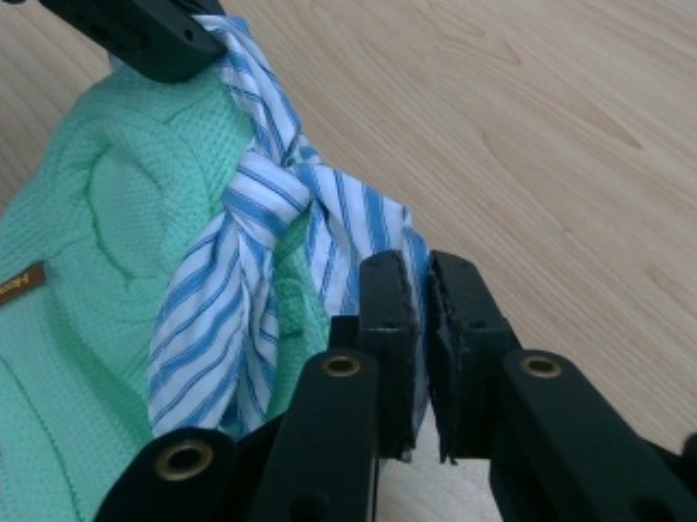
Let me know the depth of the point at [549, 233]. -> The point at [549, 233] sits about 191 millimetres away.
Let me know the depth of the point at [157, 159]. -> The point at [157, 159] sits about 138 millimetres away.
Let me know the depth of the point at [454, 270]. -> The point at [454, 270] sits about 92 millimetres away.
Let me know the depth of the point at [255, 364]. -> The point at [255, 364] sits about 103 millimetres away.
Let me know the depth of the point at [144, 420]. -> The point at [144, 420] sits about 155 millimetres away.
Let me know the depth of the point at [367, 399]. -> The point at [367, 399] sits about 64 millimetres away.
